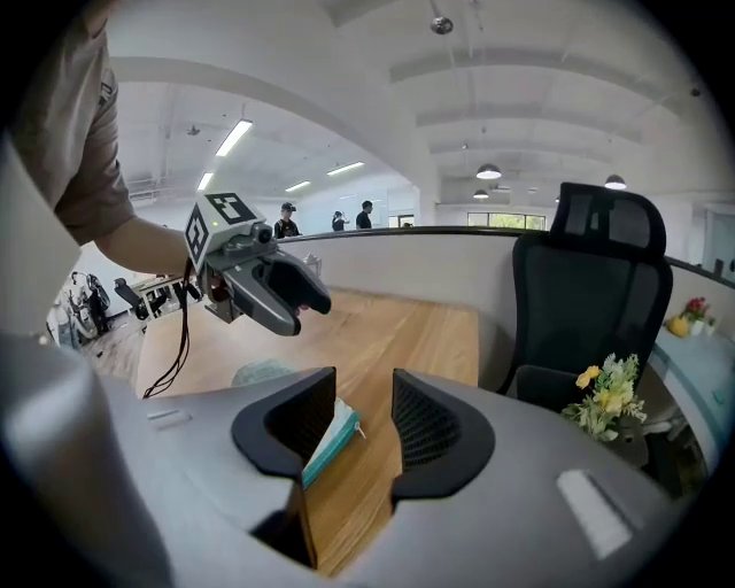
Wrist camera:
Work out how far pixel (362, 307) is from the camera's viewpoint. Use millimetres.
620
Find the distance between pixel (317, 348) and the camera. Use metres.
0.403
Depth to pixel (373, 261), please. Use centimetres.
70.5
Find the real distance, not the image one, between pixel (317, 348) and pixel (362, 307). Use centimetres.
25.4
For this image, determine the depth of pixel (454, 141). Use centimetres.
366.5
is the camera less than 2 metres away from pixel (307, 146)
no
